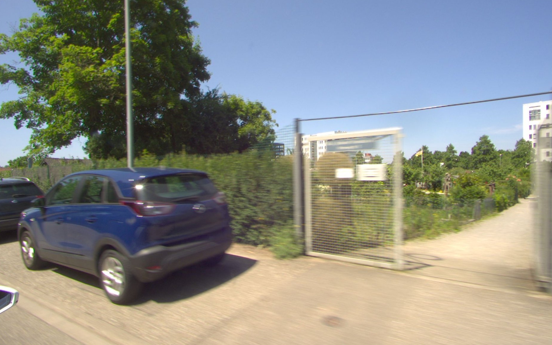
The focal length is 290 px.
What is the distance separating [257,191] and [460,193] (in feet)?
77.6

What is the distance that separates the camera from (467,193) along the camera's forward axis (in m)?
23.4

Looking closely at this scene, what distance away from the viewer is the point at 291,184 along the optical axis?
543 centimetres

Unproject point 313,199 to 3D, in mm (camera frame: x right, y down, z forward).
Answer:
(698, 484, 5423)

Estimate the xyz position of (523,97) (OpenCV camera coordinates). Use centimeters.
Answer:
(294, -86, 347)

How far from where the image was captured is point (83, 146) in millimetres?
15694

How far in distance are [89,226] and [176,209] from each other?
114 cm

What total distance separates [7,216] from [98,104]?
918 cm

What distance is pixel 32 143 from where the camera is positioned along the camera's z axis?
15.2 m

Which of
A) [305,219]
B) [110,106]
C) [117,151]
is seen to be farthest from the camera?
[110,106]

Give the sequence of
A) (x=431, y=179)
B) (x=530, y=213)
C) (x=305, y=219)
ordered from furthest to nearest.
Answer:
1. (x=431, y=179)
2. (x=530, y=213)
3. (x=305, y=219)

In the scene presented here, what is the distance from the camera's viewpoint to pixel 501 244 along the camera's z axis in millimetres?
9130

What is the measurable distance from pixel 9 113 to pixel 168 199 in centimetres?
1906

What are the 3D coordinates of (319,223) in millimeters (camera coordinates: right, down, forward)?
(960, 1083, 6398)

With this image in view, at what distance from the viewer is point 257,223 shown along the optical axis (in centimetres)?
569

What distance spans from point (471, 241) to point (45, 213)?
11.0 metres

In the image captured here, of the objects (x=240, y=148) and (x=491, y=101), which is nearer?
(x=491, y=101)

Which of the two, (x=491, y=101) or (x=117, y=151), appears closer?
(x=491, y=101)

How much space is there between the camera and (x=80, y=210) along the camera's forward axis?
390 cm

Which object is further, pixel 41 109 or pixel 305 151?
pixel 41 109

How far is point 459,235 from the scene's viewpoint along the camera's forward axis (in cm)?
1069

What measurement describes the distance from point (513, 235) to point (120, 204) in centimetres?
1392

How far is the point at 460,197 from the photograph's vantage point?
925 inches
